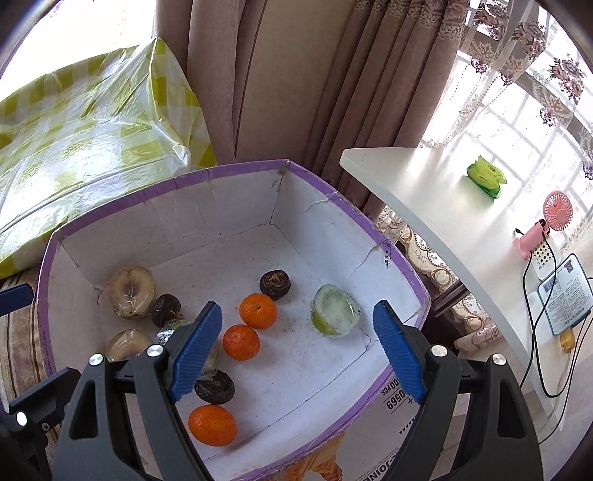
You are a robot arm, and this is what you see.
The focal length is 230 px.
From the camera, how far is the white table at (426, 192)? Approximately 0.320 metres.
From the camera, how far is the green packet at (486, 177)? Approximately 0.503 metres.
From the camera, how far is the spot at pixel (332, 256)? Approximately 0.292 metres.
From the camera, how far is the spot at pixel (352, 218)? Approximately 0.254 metres.
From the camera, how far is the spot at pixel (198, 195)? Approximately 0.243 metres.
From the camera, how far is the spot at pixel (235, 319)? Approximately 0.250 metres.
